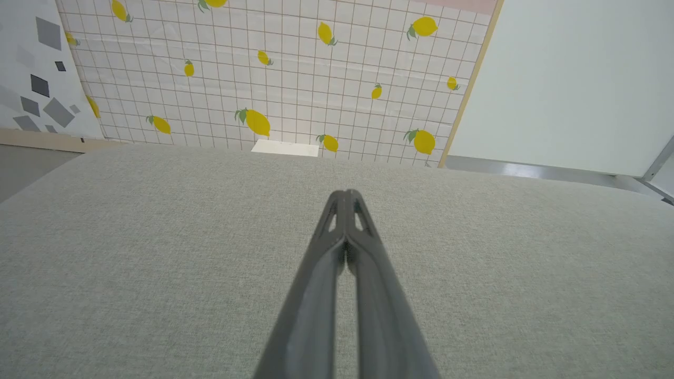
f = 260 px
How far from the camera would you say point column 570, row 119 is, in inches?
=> Roughly 41.8 in.
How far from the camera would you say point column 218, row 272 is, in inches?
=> Roughly 8.4 in.
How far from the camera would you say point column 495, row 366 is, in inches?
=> Roughly 6.9 in.
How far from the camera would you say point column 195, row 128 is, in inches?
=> Roughly 36.0 in.
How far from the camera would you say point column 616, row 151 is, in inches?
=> Roughly 44.9 in.
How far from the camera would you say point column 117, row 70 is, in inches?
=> Roughly 31.5 in.
